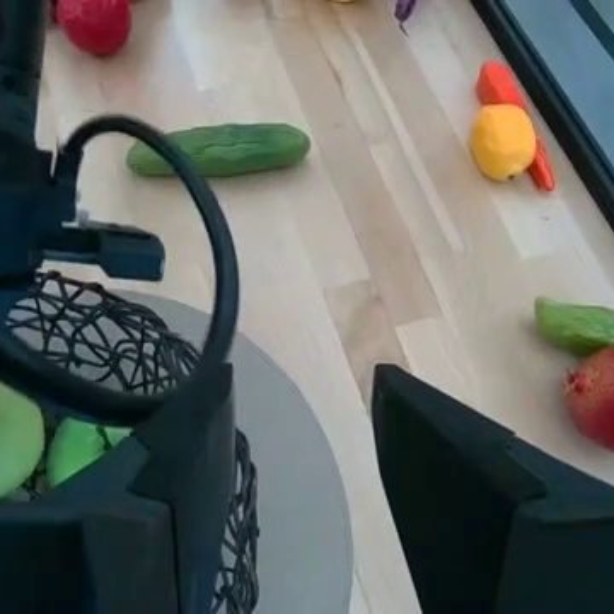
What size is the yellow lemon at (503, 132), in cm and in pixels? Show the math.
Real size ≈ 7.1 cm
Edge pixels: (503, 104), (503, 179)
Size in the image = 179 − 104 = 75 px
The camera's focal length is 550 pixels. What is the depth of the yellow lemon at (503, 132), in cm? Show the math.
Distance = focal length × real size ÷ size in the image = 550 × 7.1 ÷ 75 = 52.1 cm
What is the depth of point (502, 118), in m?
0.507
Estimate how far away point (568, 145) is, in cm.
53.8
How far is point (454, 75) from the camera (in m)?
0.581
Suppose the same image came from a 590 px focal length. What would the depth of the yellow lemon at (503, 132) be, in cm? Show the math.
Distance = focal length × real size ÷ size in the image = 590 × 7.1 ÷ 75 = 55.9 cm
